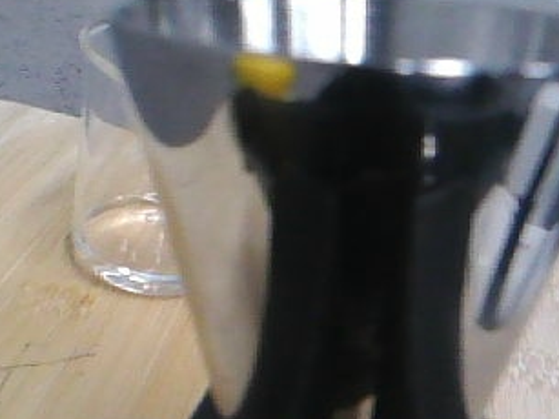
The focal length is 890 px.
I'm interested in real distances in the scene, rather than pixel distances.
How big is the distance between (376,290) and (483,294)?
0.017 m

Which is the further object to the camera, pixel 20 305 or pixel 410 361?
pixel 20 305

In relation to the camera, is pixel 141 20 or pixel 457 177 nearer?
pixel 457 177

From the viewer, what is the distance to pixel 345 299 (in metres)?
0.066

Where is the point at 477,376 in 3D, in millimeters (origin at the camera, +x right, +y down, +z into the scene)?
(18, 15, 82)

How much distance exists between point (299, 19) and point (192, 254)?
0.189 ft

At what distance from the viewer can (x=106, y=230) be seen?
0.255 m

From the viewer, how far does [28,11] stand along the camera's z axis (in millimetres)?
465

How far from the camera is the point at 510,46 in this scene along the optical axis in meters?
0.128

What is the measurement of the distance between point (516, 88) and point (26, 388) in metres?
0.163

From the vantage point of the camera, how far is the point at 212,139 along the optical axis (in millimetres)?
66

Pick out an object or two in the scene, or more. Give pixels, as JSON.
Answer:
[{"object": "jigger", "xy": [124, 210]}]

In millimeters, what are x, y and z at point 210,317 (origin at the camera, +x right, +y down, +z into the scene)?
(-6, 9, 77)

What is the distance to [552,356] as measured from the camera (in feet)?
0.798

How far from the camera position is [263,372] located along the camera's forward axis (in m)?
0.073

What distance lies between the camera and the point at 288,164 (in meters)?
0.062
